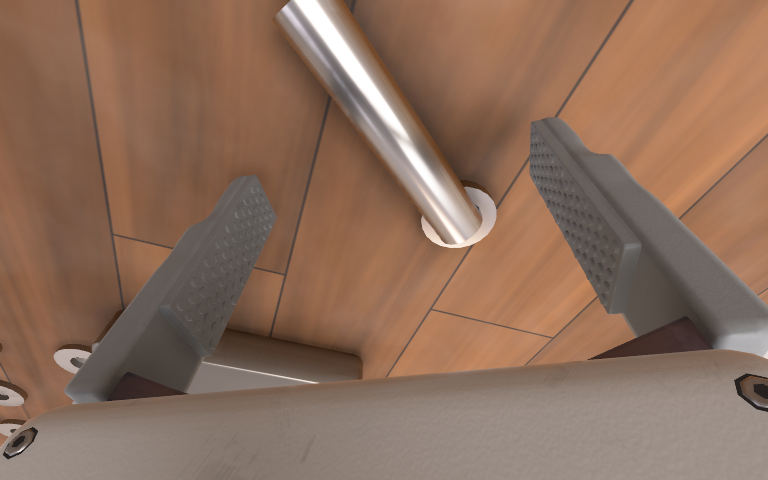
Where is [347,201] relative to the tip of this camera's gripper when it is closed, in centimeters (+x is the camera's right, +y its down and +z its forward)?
(-2.0, 0.7, 3.3)

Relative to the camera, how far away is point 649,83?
0.143 m

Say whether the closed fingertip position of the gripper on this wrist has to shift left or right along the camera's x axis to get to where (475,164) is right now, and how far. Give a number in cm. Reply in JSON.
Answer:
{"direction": "right", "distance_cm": 3.9}

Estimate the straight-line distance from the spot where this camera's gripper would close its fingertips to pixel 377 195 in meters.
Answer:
0.032

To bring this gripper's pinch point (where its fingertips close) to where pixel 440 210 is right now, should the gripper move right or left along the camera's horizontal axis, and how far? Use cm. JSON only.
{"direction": "right", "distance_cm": 2.1}

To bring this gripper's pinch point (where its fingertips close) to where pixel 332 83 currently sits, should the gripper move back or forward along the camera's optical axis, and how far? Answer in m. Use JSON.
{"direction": "back", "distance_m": 0.021}

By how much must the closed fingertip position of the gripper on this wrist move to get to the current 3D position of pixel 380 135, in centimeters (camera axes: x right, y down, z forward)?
(-0.4, -1.2, -1.1)

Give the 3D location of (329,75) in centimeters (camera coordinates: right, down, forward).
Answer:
(-1.8, -5.4, 12.1)

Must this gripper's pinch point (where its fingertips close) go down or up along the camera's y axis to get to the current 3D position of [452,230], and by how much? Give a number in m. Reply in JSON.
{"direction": "down", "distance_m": 0.021}

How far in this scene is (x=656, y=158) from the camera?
0.534 ft

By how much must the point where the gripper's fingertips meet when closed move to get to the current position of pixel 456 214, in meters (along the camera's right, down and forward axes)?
(0.028, 0.015, 0.011)

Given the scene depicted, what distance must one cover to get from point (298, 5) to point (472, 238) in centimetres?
12.3

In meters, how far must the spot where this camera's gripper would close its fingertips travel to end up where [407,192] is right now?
0.012

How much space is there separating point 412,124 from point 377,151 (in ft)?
0.054

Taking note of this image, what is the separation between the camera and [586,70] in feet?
0.458

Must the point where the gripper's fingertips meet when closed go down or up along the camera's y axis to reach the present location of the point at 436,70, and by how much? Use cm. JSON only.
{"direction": "up", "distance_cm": 3.9}

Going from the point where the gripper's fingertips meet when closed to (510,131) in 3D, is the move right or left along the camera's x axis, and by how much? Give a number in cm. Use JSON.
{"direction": "right", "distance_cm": 5.1}

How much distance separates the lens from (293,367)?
0.759 ft

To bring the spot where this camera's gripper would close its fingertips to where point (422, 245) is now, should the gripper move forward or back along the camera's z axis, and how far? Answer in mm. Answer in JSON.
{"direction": "forward", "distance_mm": 51}
